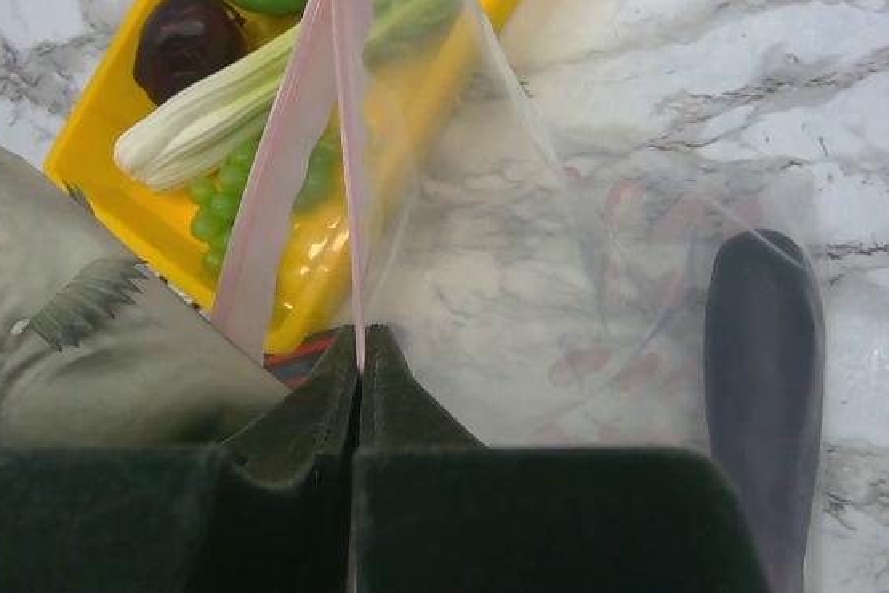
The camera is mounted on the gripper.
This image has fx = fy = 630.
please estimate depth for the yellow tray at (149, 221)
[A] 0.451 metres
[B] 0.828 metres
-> [A]
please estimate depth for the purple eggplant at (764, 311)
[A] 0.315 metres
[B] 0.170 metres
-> [A]
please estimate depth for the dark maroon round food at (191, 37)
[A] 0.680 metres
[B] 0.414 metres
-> [B]
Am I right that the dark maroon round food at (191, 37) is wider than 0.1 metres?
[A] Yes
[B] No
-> [B]
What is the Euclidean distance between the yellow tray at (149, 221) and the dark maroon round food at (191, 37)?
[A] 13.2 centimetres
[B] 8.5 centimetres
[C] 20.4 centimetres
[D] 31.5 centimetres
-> [A]
